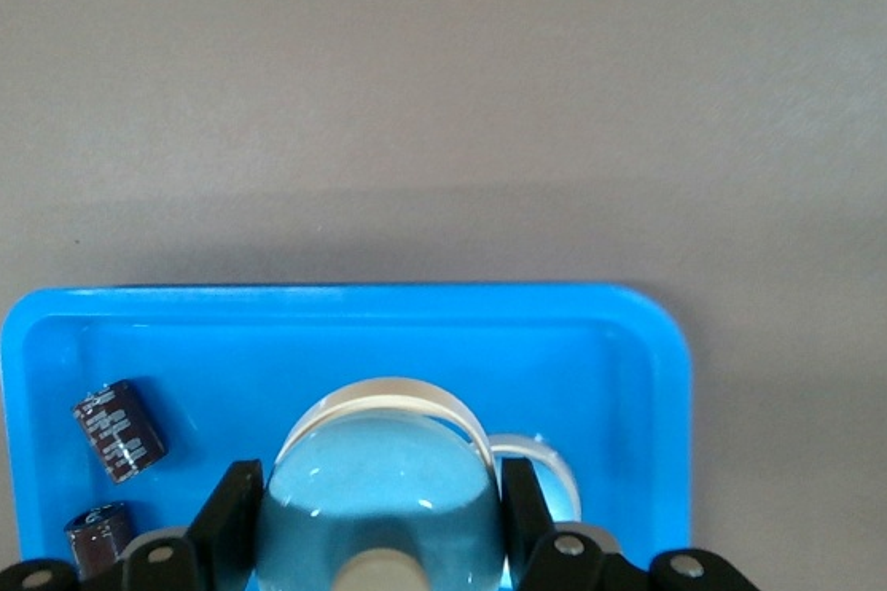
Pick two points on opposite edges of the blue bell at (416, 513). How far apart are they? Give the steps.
Actual size ≈ 5.3 cm
Edge pixels: (261, 502), (502, 520)
Apparent size = √((502 − 261)² + (520 − 502)²) = 242 px
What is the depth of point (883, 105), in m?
0.246
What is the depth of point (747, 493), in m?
0.273
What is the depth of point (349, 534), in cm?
12.2
